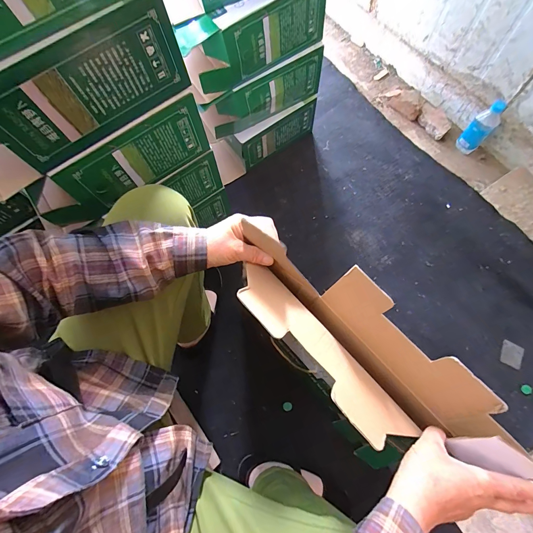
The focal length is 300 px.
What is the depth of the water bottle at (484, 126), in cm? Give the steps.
Edge pixels: (505, 101), (459, 150)
Physical size ~ 20.3 cm
Size in pixels = sqrt((505 - 459)**2 + (150 - 101)**2) = 67 px
Distance = focal length * physical size / size in pixels = 300 * 20.3 / 67 = 90.9 cm
